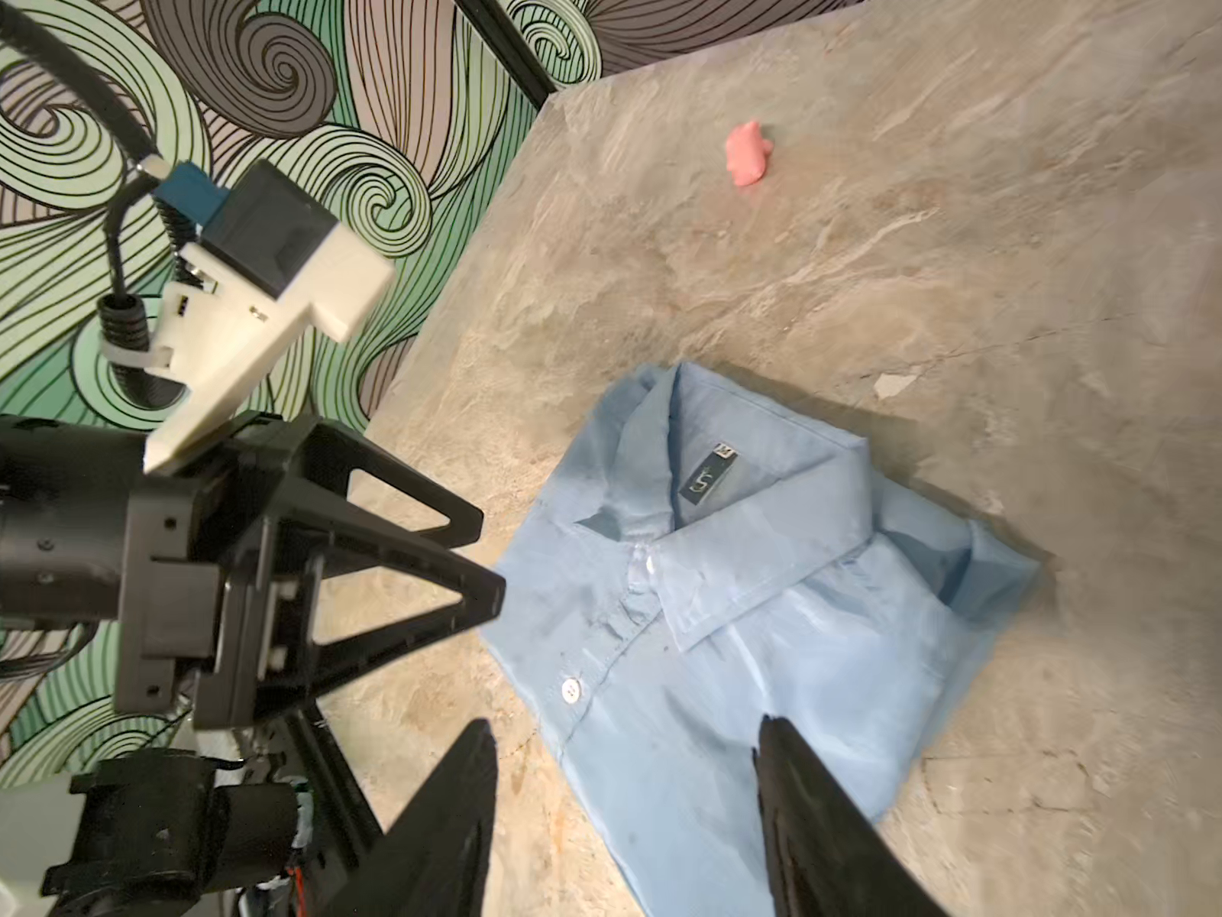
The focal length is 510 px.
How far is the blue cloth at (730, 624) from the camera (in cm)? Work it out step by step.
Physical size ≈ 21.7 cm
Edge pixels: (597, 829), (855, 435)
Size in pixels = √((855 - 597)² + (829 - 435)²) = 471 px
Depth = focal length · physical size / size in pixels = 510 · 21.7 / 471 = 23.5 cm
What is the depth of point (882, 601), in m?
0.225
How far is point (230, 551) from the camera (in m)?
0.142
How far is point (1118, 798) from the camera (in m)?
0.186
